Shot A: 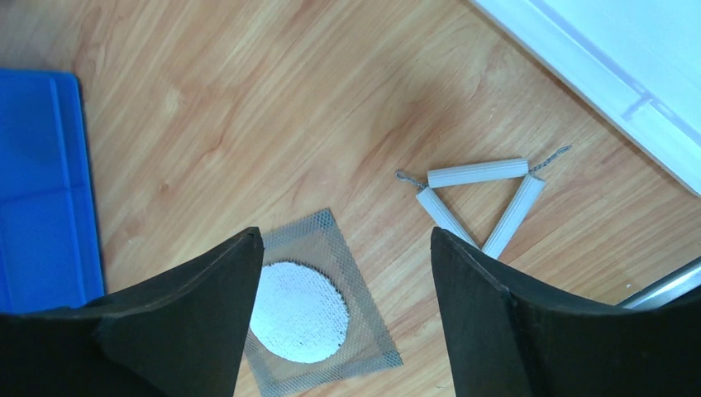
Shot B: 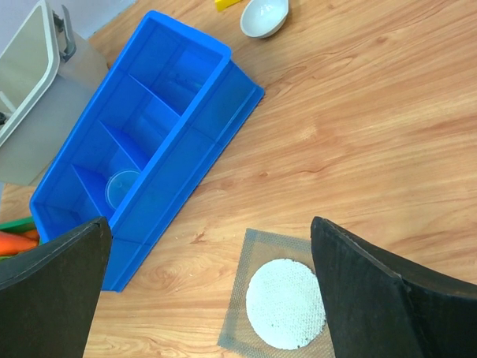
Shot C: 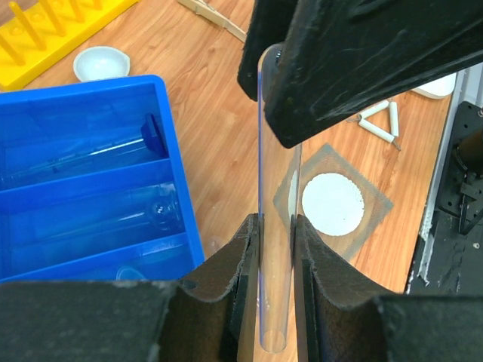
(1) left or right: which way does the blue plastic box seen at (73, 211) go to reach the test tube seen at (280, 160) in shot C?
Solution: right
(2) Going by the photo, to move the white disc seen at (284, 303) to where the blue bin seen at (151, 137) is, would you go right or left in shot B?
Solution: left
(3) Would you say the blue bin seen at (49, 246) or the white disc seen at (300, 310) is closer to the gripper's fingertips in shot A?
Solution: white disc
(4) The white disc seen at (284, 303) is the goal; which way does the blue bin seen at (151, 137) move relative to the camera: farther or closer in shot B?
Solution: closer
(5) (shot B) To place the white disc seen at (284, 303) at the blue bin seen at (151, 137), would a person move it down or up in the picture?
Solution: up
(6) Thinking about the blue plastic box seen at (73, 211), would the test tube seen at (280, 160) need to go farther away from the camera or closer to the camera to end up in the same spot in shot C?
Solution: farther
